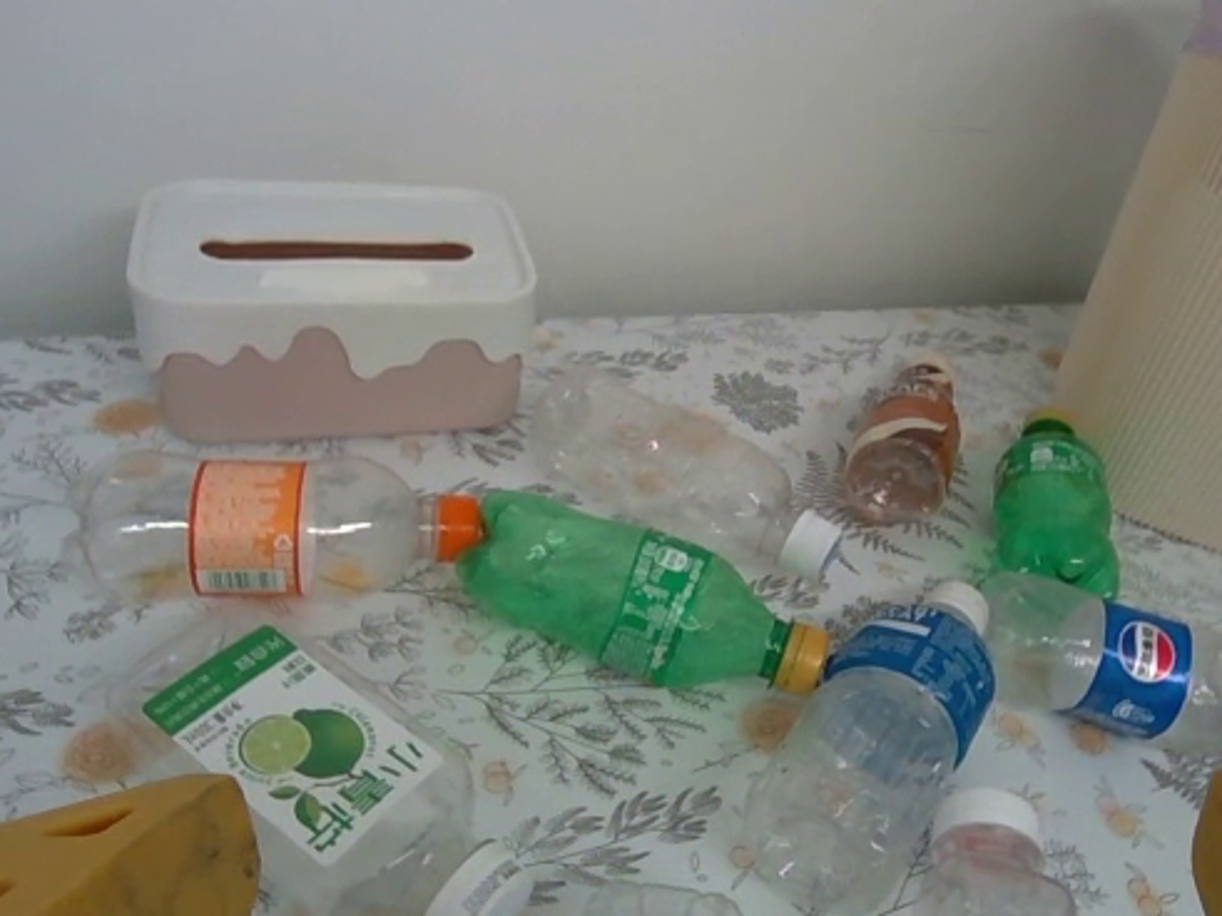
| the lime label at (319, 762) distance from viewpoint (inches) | 13 |
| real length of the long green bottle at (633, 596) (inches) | 6 |
